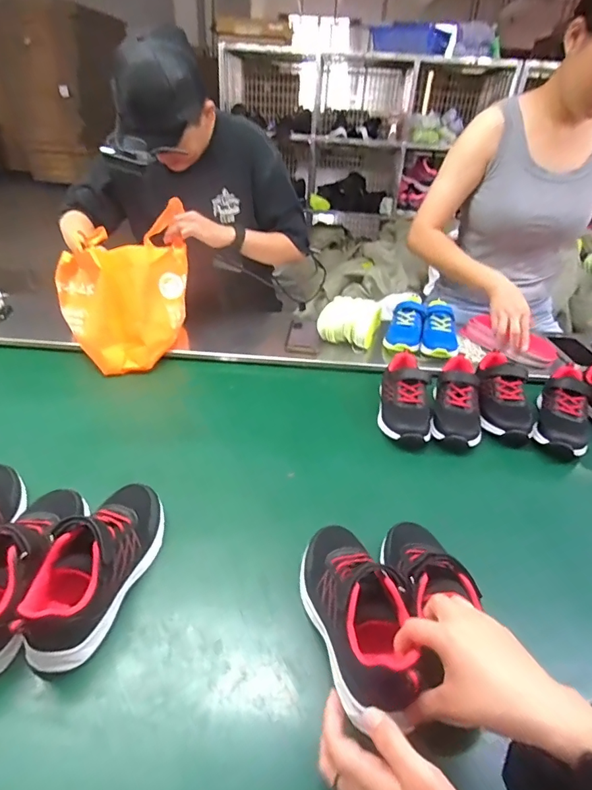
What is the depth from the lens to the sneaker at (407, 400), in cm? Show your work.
Opposite edges: (406, 351), (403, 447)
Actual size across the view ≈ 17.2 cm
Size in pixels = √((406 − 403)² + (447 − 351)²) = 96 px
Focal length ≈ 440 px
Depth = focal length × actual size / size in pixels = 440 × 17.2 / 96 = 78.8 cm
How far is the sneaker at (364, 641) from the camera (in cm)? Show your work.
Opposite edges: (321, 528), (401, 713)
Actual size across the view ≈ 20.8 cm
Size in pixels = √((401 − 321)² + (713 − 528)²) = 202 px
Depth = focal length × actual size / size in pixels = 440 × 20.8 / 202 = 45.3 cm
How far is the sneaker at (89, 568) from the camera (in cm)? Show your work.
Opposite edges: (145, 485), (30, 667)
Actual size across the view ≈ 24.1 cm
Size in pixels = √((145 − 30)² + (667 − 485)²) = 215 px
Depth = focal length × actual size / size in pixels = 440 × 24.1 / 215 = 49.3 cm
